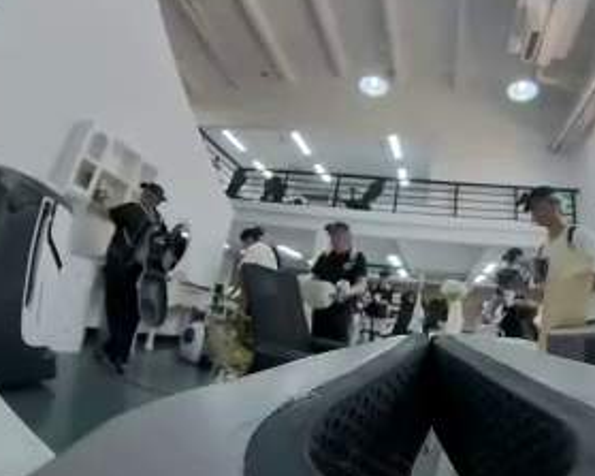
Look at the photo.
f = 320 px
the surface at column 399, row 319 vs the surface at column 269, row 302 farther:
The surface at column 399, row 319.
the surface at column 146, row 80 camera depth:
3.57 metres.
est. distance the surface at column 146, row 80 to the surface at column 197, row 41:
4.60 metres.
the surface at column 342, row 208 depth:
6.93 metres.
